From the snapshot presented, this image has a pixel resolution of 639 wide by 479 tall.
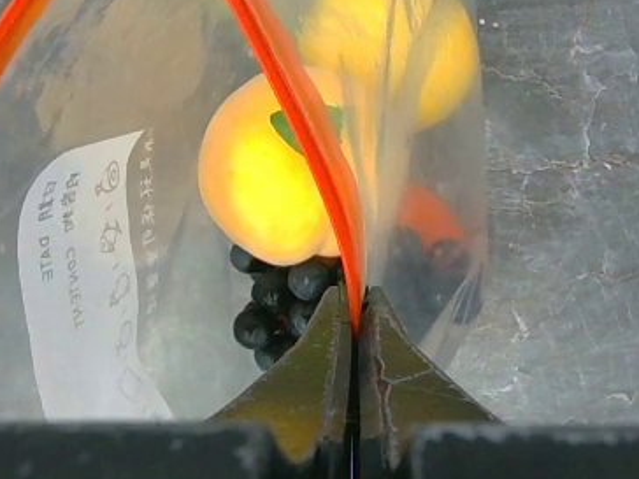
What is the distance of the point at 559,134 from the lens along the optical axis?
357 mm

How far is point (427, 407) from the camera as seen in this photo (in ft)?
0.275

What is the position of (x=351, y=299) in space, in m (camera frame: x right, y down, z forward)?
(0.006, 0.011, 0.132)

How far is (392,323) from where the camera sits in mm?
119

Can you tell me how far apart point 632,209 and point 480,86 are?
4.15 inches

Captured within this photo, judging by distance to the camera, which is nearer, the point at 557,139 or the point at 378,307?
the point at 378,307

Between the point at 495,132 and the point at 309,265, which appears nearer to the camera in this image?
the point at 309,265

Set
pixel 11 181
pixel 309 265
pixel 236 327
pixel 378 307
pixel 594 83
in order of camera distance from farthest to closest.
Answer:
pixel 11 181 → pixel 594 83 → pixel 236 327 → pixel 309 265 → pixel 378 307

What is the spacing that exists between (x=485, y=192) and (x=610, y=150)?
0.070 metres

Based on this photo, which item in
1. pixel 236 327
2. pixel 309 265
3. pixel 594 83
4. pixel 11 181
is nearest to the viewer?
pixel 309 265

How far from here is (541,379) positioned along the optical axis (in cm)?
36.5

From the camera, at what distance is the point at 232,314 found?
0.366 m

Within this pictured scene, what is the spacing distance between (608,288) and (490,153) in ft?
0.316

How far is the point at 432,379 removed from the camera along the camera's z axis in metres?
0.094

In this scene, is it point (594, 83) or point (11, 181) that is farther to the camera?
point (11, 181)

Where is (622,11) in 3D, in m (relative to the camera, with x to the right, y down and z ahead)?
(0.162, -0.122, 0.351)

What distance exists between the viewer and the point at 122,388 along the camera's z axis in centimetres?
37.6

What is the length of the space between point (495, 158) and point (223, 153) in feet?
0.527

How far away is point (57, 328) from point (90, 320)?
0.019 m

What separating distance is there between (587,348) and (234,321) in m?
0.188

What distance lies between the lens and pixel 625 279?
14.11 inches

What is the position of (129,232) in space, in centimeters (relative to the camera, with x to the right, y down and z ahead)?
(-10.1, -0.4, 37.3)

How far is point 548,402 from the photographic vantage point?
365mm
